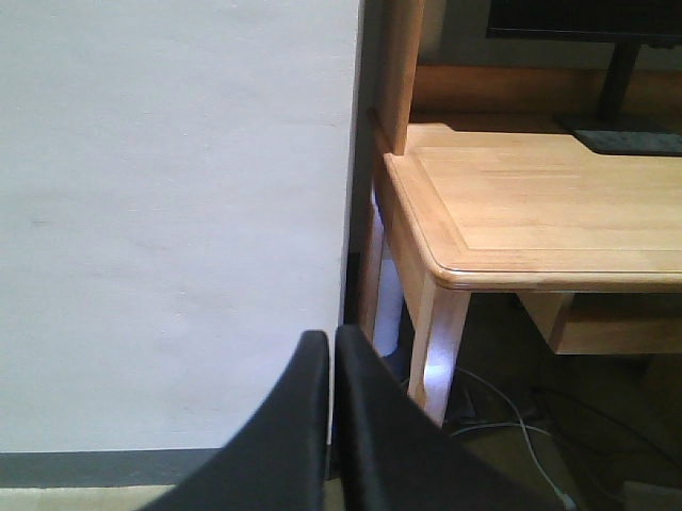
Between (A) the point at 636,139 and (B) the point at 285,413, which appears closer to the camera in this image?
(B) the point at 285,413

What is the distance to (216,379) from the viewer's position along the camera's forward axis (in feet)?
3.054

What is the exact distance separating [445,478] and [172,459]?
1078mm

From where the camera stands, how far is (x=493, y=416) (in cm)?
128.7

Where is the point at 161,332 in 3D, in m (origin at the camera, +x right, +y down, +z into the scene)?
(-0.278, 0.161, 0.873)

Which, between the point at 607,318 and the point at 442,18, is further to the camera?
the point at 442,18

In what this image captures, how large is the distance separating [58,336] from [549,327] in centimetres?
73.7

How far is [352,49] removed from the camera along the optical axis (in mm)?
671

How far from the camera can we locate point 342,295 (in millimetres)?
867

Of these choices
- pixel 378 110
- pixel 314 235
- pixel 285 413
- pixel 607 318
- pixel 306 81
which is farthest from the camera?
pixel 378 110

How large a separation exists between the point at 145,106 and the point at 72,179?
15.1 cm

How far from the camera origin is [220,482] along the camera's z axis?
0.210 feet

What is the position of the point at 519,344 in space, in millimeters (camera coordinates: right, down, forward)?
(538, 313, 1518)

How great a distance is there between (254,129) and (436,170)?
0.829ft

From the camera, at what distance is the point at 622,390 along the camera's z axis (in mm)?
1384

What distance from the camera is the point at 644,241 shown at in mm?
573

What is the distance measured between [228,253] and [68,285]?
250mm

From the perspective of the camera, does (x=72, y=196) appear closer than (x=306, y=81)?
No

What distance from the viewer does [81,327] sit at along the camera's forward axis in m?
0.856

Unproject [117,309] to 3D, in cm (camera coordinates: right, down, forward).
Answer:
(-33.8, 11.9, 84.5)

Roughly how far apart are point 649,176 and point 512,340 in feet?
2.942

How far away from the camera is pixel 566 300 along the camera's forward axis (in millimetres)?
562

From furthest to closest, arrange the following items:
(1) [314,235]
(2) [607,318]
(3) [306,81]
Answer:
(1) [314,235]
(3) [306,81]
(2) [607,318]
